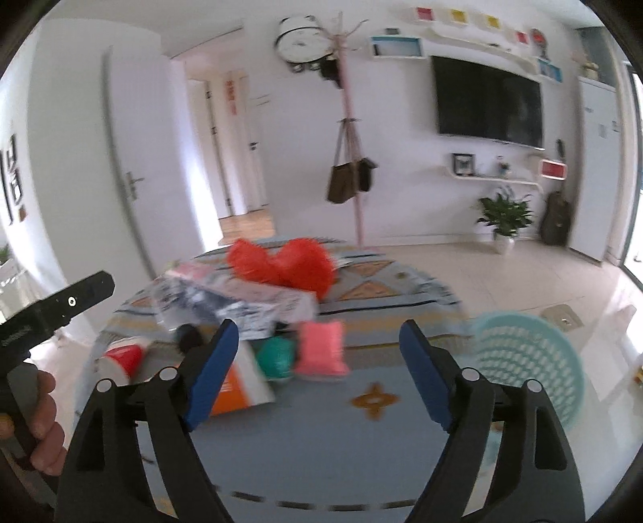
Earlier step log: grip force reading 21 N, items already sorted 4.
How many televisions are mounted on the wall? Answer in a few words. One television
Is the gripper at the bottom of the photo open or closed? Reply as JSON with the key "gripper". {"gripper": "open"}
Ranking the red cup seen at [123, 360] and the brown bag seen at [350, 177] by distance from the camera, which comes out farther? brown bag
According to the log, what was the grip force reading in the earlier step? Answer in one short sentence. The grip force reading was 21 N.
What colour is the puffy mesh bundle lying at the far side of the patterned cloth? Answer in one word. Red
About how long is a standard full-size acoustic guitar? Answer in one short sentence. A standard full-size acoustic guitar is about one metre long.
